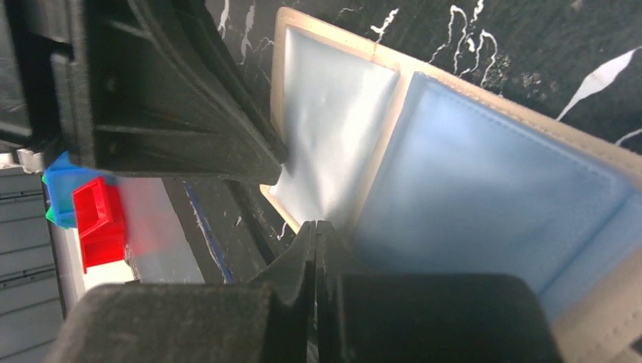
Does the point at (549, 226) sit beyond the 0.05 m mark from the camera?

Yes.

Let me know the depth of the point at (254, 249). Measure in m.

0.237 m.

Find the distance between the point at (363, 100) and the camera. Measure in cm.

12.6 cm.

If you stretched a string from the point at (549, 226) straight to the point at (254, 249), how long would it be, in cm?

19.0 cm.

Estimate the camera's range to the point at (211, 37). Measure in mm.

137 mm.

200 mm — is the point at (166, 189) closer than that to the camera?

No.

